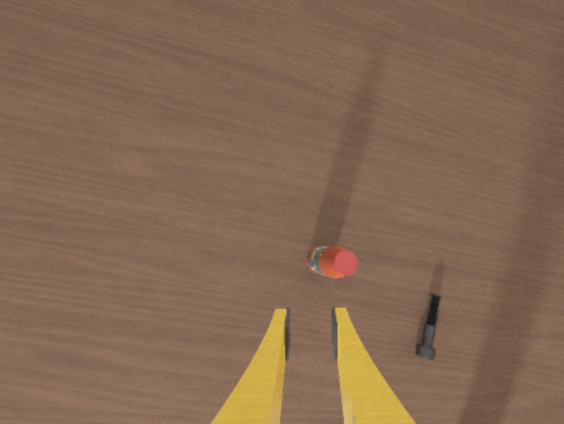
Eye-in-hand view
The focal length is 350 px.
lens-to-point at (243, 98) distance:
58.0 centimeters.
farther-by the bolt at pixel (429, 330) vs the bottle at pixel (332, 262):
11.4 centimeters.
sensor-to-point at (18, 101) distance:
53.4 centimeters.
range the bottle at pixel (332, 262) to the bolt at pixel (429, 330):
24.6 centimeters.
